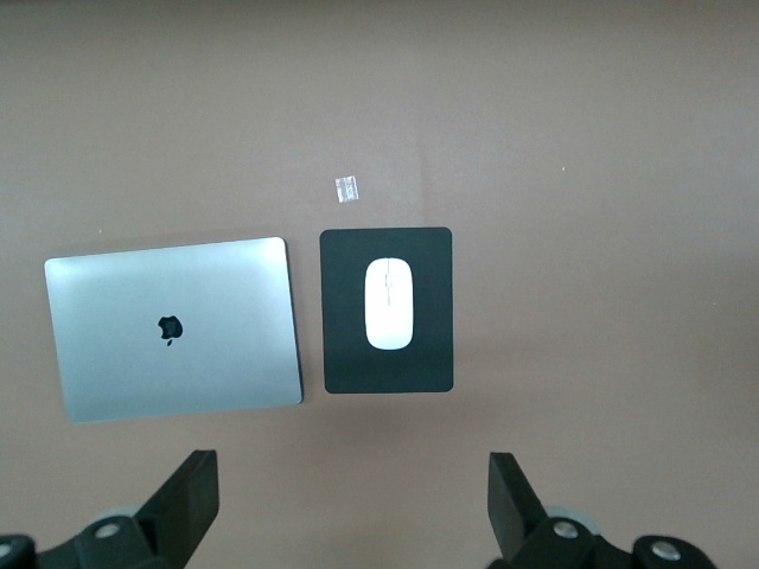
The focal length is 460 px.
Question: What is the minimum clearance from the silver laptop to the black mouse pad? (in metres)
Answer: 0.029 m

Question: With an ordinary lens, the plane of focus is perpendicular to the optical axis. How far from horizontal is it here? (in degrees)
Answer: 5 degrees

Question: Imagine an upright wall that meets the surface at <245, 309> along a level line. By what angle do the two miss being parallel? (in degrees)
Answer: 90 degrees

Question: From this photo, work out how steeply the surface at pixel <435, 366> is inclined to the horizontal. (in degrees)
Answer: 0 degrees

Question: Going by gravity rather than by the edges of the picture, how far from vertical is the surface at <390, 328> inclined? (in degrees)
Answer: 90 degrees

